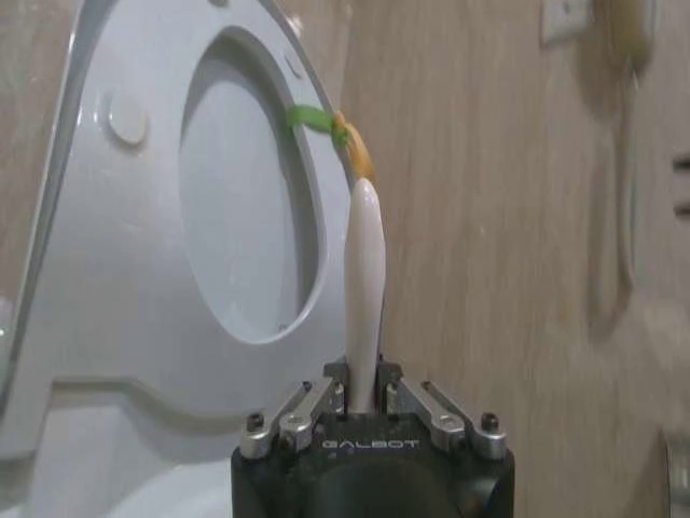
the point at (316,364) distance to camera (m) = 0.46
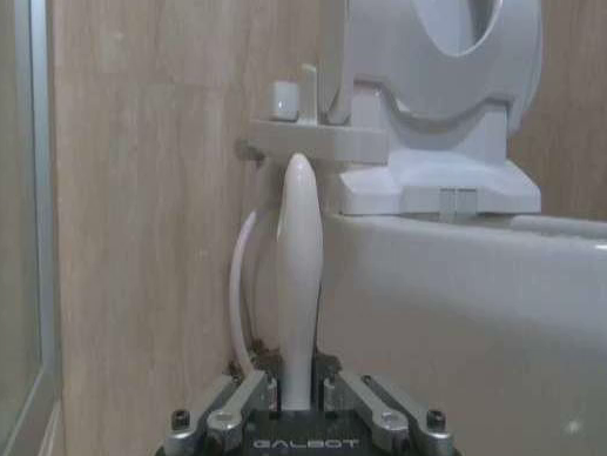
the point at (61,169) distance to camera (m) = 0.67
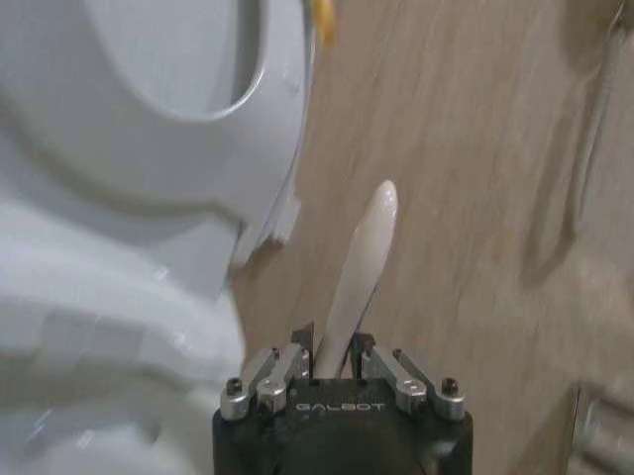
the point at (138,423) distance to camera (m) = 0.32
